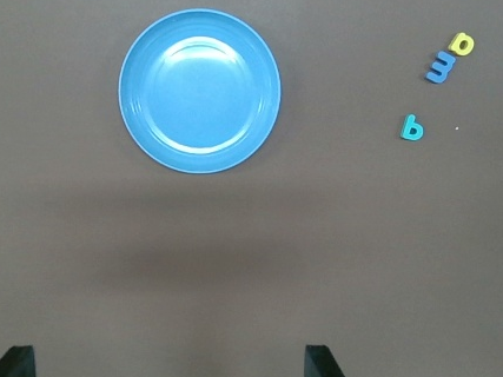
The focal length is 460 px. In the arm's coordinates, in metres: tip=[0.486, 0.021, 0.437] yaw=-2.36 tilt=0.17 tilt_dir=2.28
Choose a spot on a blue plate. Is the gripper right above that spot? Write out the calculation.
Blue plate: at (200, 78)
Where the gripper would land: (195, 145)
Offset right in the picture ≈ 0.009 m
Offset up in the picture ≈ 0.083 m
Picture right, in the arm's axes = (cos(yaw), sin(yaw)) = (cos(-2.36), sin(-2.36)) = (-0.710, -0.704)
Picture up, in the arm's axes = (-sin(yaw), cos(yaw)) = (0.704, -0.710)
Move = offset right × picture right + offset up × picture up = 0.009 × (-0.710, -0.704) + 0.083 × (0.704, -0.710) = (0.052, -0.065) m
Target = tip + move = (0.486, 0.021) + (0.052, -0.065) = (0.538, -0.044) m
Length of the move = √(0.052² + (-0.065)²) = 0.083 m
Lined up (within 0.02 m)? 0.083 ≥ 0.02, so no
